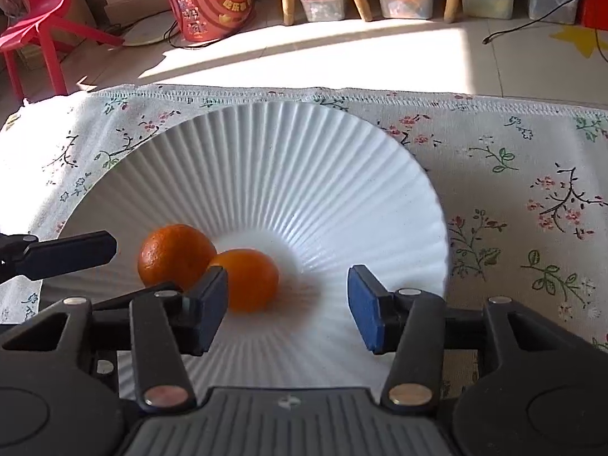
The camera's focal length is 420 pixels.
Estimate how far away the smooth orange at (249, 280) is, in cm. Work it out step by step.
Actual size ≈ 3.3 cm
Edges: (237, 248), (262, 311)
Size in pixels = √((262 − 237)² + (311 − 248)²) = 68 px
Depth = focal length × actual size / size in pixels = 420 × 3.3 / 68 = 20.4 cm
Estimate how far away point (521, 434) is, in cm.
4.2
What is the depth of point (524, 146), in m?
0.24
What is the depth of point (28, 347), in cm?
6.7
